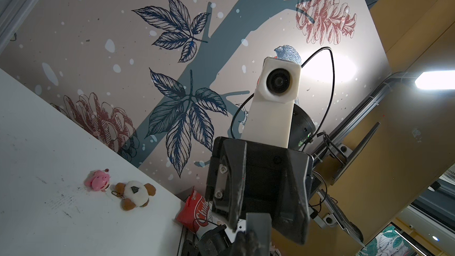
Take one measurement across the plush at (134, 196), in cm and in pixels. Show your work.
Physical size ≈ 6.7 cm
Edge pixels: (132, 181), (136, 206)
Size in pixels = sqrt((136 - 132)^2 + (206 - 181)^2) = 25 px
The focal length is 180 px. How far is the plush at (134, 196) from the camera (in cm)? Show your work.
Distance = focal length * physical size / size in pixels = 180 * 6.7 / 25 = 48.2 cm
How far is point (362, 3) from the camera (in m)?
0.603
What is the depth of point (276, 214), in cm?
15.4
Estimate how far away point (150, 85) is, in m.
0.586
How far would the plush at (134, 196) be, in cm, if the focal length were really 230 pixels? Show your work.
Distance = focal length * physical size / size in pixels = 230 * 6.7 / 25 = 61.6 cm
